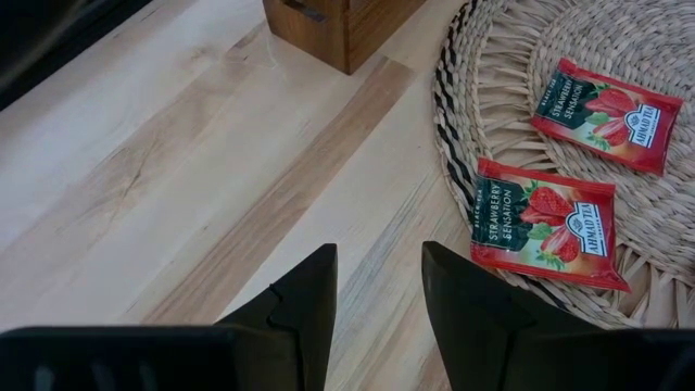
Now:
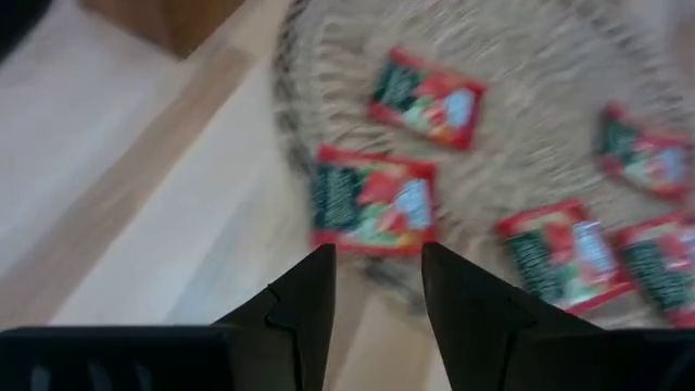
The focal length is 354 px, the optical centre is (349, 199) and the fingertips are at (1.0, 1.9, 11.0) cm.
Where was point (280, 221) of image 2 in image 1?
[435, 232]
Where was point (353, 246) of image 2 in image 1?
[514, 265]
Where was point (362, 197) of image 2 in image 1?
[525, 215]
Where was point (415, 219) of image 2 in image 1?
[588, 245]
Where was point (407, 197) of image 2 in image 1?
[579, 219]
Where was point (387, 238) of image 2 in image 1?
[554, 262]
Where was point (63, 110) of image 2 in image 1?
[252, 119]
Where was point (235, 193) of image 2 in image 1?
[392, 202]
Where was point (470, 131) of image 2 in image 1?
[661, 154]
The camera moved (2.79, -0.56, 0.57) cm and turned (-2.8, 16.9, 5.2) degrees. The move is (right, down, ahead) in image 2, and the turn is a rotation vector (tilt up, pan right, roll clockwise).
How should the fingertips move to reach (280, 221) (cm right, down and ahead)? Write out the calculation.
Same point in image 1: (435, 232)
Lens distortion: small
Corrected for the turn = (435, 232) rotated by (2.8, -16.9, -5.2) degrees = (331, 211)
Shift in x = 331 - 280 = 51 px
Pixels from centre = 331 - 349 = -18 px
Depth = (focal length * move right - pixels from centre * move ahead) / shift = (354 * 2.79 - (-18) * 0.57) / 51 = (987.66 - (-10.26)) / 51 = 997.92 / 51 = 19.6 cm
Right of the camera = (x - centre x) * depth / focal length = (280 - 349) * 19.6 / 354 = -3.8 cm
Down from the camera = (y - centre y) * depth / focal length = (221 - 199) * 19.6 / 354 = 1.2 cm
From the fingertips = (right, down, depth) - fingertips = (-3.8, 1.2, 19.6) - (1.0, 1.9, 11.0) = (-4.8, -0.7, 8.6) cm
Between the fingers? no
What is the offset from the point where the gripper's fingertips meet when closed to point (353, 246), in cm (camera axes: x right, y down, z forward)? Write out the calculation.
Same point in image 1: (514, 265)
Lens distortion: small
Corrected for the turn = (514, 265) rotated by (2.8, -16.9, -5.2) degrees = (403, 233)
Shift in x = 403 - 353 = 50 px
Pixels from centre = 403 - 349 = 54 px
Depth = (focal length * move right - pixels from centre * move ahead) / shift = (354 * 2.79 - 54 * 0.57) / 50 = (987.66 - 30.78) / 50 = 956.88 / 50 = 19.1 cm
Right of the camera = (x - centre x) * depth / focal length = (353 - 349) * 19.1 / 354 = 0.2 cm
Down from the camera = (y - centre y) * depth / focal length = (246 - 199) * 19.1 / 354 = 2.5 cm
From the fingertips = (right, down, depth) - fingertips = (0.2, 2.5, 19.1) - (1.0, 1.9, 11.0) = (-0.8, 0.6, 8.1) cm
Between the fingers? no
